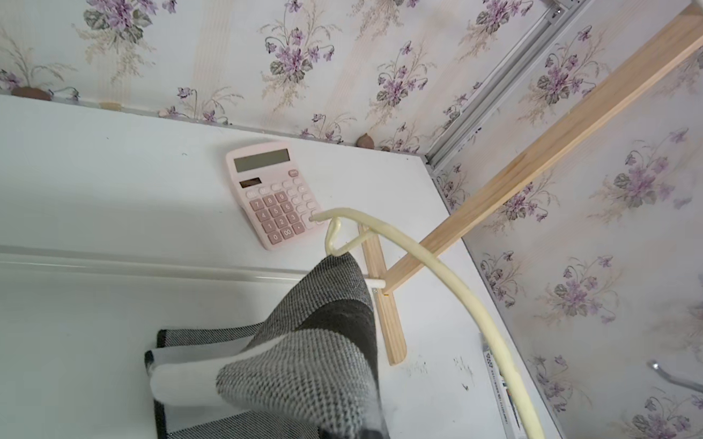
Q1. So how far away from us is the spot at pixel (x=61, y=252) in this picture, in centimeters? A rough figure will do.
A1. 39 centimeters

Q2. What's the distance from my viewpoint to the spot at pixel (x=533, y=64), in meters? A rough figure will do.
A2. 0.74 meters

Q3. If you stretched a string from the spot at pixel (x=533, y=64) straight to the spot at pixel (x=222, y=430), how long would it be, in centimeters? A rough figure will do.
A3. 80 centimeters

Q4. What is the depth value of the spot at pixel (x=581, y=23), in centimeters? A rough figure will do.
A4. 67 centimeters

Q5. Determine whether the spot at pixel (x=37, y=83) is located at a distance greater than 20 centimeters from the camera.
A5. yep

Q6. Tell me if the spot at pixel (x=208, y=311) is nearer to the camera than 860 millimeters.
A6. yep

